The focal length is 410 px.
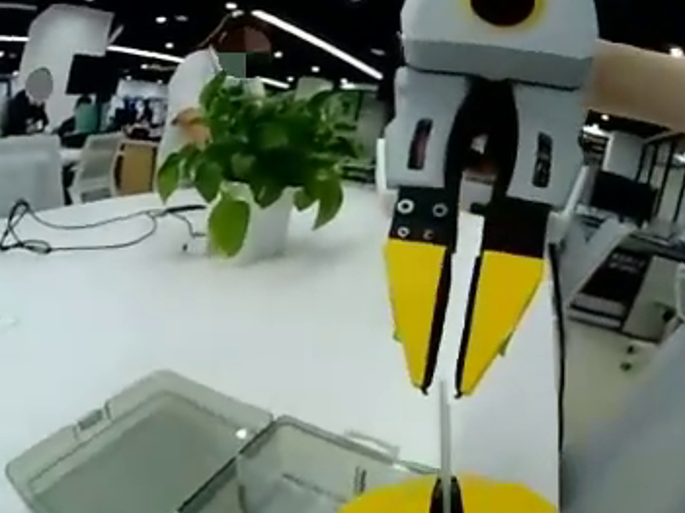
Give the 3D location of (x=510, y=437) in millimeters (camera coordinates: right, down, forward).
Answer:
(139, 157, 308)

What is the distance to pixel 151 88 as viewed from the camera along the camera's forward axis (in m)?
4.980

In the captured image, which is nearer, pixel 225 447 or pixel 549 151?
pixel 549 151

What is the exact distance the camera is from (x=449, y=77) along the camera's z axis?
15.9cm

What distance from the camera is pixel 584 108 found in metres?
0.142

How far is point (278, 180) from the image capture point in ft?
2.152

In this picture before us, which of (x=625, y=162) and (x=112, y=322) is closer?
(x=112, y=322)

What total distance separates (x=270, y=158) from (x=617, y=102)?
505 millimetres

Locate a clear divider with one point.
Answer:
[443,439]

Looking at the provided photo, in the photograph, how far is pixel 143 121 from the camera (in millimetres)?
4951

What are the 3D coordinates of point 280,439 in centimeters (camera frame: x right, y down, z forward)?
(-4.4, 11.4, 24.3)

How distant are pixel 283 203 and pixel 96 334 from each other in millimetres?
406

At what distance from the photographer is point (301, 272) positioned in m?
0.679

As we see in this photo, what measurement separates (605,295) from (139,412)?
3.359 meters

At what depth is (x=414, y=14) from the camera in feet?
0.445

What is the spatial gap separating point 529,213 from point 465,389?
0.063 m

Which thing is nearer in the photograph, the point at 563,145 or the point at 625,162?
the point at 563,145

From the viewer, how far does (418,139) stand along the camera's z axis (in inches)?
6.02
